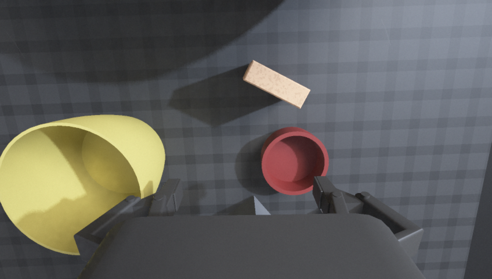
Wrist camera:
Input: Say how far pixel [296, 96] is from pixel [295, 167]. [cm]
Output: 9.4
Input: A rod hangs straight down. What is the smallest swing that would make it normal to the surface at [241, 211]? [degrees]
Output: 90
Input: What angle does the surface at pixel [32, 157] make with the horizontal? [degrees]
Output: 86
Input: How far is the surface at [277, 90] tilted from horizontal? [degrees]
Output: 0
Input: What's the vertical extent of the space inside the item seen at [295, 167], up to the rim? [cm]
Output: 2.0
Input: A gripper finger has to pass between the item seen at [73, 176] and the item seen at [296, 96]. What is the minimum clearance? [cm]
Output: 8.5
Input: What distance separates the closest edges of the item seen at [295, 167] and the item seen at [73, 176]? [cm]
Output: 8.4
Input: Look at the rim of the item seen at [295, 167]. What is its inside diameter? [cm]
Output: 5.1
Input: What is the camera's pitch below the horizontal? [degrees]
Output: 76
